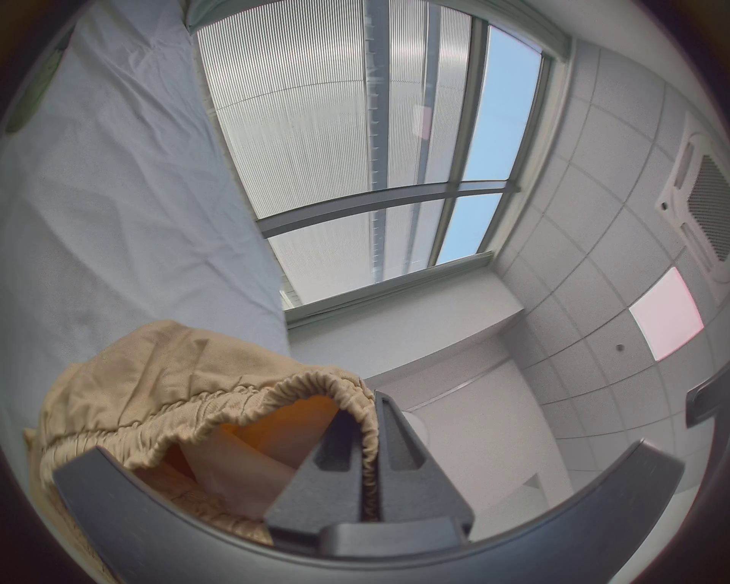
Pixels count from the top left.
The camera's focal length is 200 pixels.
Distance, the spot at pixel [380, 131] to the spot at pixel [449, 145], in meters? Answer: Just about 0.610 m.
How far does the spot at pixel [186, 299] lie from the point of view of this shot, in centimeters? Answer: Approximately 38.1 cm.
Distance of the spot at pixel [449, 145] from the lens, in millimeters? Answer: The spot at pixel [449, 145] sits about 1258 mm away.
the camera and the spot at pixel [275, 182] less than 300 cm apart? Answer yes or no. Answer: yes
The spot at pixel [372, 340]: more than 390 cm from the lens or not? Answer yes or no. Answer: no
